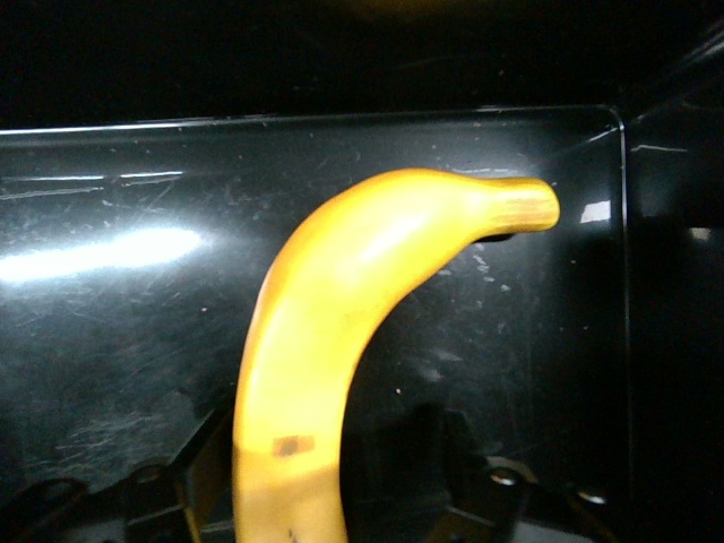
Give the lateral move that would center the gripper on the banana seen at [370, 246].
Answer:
right 0.5 inches
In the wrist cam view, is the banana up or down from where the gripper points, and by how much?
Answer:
up 2.9 inches
